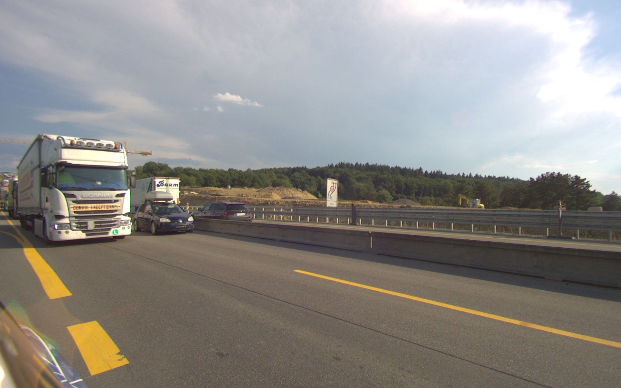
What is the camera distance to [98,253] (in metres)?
9.36

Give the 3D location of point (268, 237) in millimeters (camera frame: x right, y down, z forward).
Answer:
(-1374, 1633, 12090)

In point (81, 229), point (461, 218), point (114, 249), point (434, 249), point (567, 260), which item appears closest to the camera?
point (567, 260)

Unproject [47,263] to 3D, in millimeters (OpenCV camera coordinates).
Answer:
(-6262, 1668, 7809)

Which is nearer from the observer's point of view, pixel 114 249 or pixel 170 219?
pixel 114 249

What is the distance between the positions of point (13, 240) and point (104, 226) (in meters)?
4.72

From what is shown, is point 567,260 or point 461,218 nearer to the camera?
point 567,260

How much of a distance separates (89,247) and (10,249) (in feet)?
7.83

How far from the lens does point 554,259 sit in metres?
5.85

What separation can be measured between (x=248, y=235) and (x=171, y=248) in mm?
3495

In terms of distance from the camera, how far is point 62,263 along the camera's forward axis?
7.85 meters

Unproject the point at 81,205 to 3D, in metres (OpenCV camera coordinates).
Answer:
(-7.77, 0.42, 11.17)

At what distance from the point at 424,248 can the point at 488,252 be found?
1.39m

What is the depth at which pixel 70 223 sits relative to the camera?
10.9 metres

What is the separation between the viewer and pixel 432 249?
755 centimetres

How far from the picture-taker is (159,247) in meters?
10.3

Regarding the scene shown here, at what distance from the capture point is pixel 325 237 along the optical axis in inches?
397

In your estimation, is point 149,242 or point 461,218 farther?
point 461,218

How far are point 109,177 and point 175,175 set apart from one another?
1921cm

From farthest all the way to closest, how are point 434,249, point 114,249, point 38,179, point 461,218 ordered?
point 461,218 → point 38,179 → point 114,249 → point 434,249

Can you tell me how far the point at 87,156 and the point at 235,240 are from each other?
601cm

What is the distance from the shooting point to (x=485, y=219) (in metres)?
15.3

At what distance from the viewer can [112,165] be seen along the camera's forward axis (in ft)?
39.3
